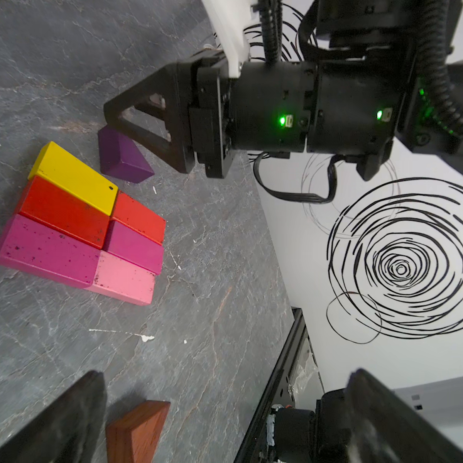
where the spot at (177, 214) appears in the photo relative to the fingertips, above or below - above
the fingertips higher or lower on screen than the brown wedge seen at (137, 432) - higher
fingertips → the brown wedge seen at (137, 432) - 5 in
